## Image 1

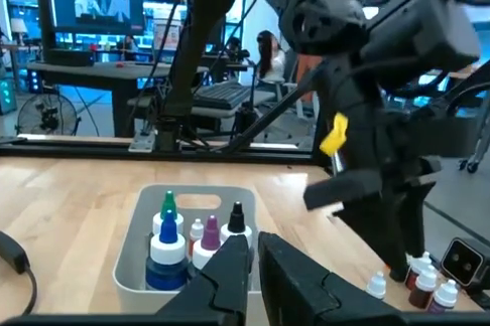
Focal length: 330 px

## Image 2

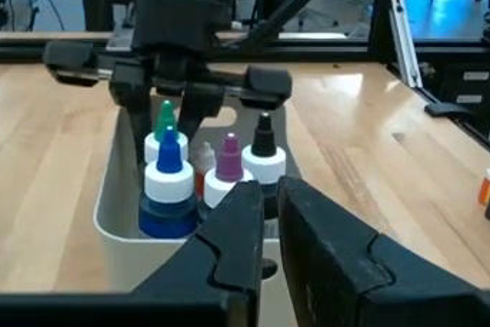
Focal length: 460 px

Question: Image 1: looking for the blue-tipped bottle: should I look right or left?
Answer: left

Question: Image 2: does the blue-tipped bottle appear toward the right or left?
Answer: left

